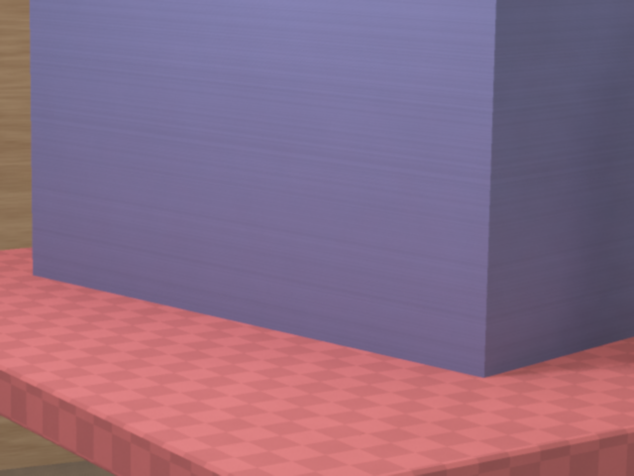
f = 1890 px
Tell me the distance from the viewpoint to point (284,458). A rough figure will do. Spell it out.

eight hundred ninety-nine millimetres

How far is point (123,332) to point (284,458)? A rough figure will do. Spell it out.

two hundred eighty millimetres

From this vantage point, how far off is point (410,228)? A rough figure will do. Spell it out.

one thousand eighty-two millimetres

